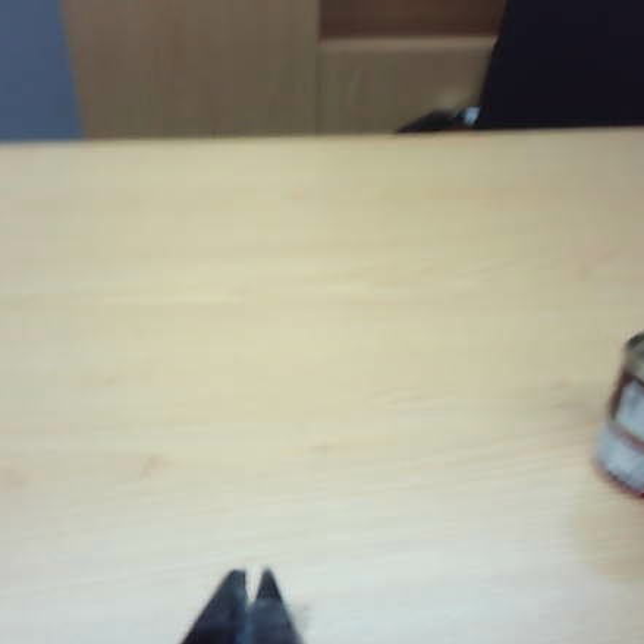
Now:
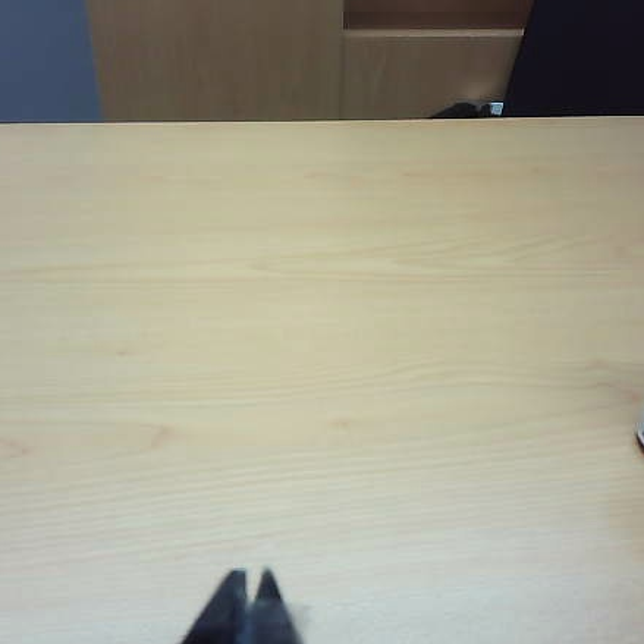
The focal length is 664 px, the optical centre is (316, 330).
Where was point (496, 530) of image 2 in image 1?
[465, 549]
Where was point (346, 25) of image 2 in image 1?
[323, 36]
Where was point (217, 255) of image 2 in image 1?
[201, 280]
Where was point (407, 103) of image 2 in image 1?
[384, 112]
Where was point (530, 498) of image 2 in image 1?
[497, 517]
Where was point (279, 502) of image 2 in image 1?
[264, 527]
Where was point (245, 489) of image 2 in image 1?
[232, 515]
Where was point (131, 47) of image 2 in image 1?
[110, 59]
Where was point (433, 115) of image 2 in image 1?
[409, 125]
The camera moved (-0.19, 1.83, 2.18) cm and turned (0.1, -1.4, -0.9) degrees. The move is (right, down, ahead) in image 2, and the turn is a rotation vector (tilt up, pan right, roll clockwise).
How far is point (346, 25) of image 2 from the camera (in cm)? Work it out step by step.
Same point in image 1: (323, 36)
Lens distortion: small
With the camera's turn undone = (323, 36) rotated by (-0.1, 1.4, 0.9) degrees = (344, 37)
Parallax in y = 37 - 25 = 12 px
Pixels from centre = 37 - 330 = -293 px
Depth = (focal length * move down - pixels from centre * move ahead) / parallax = (664 * 1.83 - (-293) * 2.18) / 12 = (1215.12 - (-638.74)) / 12 = 1853.86 / 12 = 154.5 cm
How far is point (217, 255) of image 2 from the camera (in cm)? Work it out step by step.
Same point in image 1: (201, 280)
Lens distortion: small
With the camera's turn undone = (201, 280) rotated by (-0.1, 1.4, 0.9) degrees = (218, 280)
Parallax in y = 280 - 255 = 25 px
Pixels from centre = 280 - 330 = -50 px
Depth = (focal length * move down - pixels from centre * move ahead) / parallax = (664 * 1.83 - (-50) * 2.18) / 25 = (1215.12 - (-109)) / 25 = 1324.12 / 25 = 53.0 cm
